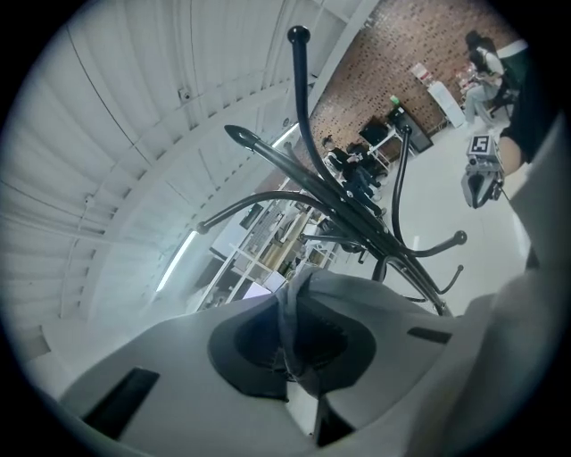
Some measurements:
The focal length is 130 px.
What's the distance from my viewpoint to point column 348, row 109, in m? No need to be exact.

Around 2.32 m.

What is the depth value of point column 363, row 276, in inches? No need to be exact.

Looks like 71 in.

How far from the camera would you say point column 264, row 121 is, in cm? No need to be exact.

I'd say 218 cm.

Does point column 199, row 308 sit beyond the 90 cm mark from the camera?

yes

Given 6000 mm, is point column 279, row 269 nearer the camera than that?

yes

